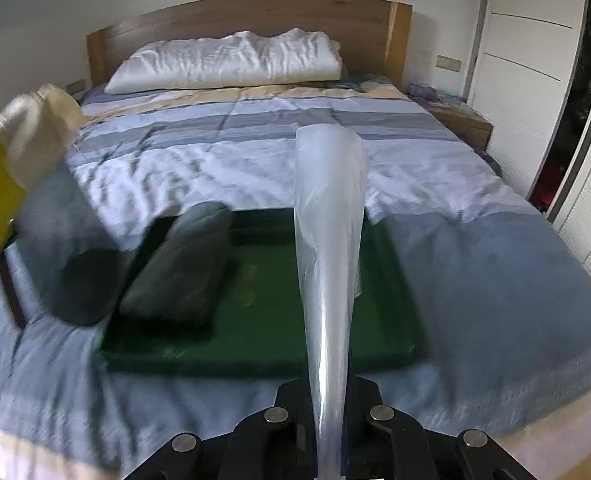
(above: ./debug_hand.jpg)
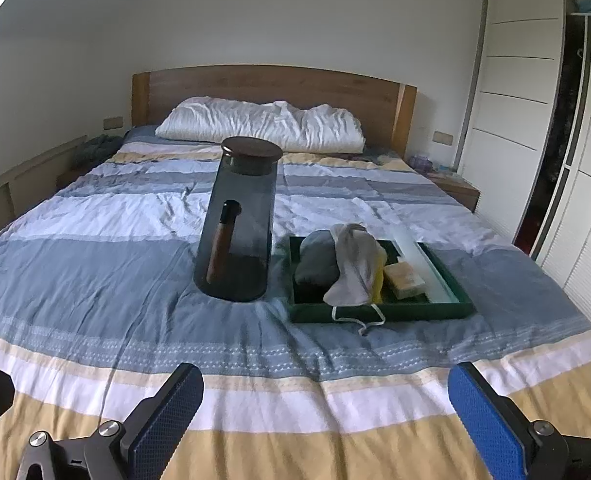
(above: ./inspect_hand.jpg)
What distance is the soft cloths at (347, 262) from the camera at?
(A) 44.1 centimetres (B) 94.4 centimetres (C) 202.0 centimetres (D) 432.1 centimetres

A

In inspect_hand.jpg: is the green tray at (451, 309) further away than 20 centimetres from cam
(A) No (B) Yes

B

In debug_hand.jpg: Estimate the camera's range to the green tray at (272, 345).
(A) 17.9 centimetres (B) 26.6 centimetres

B

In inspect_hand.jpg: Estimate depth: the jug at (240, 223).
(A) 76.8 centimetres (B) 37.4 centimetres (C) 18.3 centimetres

B

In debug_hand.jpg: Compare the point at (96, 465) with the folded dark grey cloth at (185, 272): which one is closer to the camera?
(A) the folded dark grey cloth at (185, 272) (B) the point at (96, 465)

B

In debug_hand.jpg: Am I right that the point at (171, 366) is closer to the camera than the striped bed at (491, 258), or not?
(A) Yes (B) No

A

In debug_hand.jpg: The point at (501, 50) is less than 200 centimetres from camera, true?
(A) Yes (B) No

A

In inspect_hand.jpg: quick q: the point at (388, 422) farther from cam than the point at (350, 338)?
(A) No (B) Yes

A

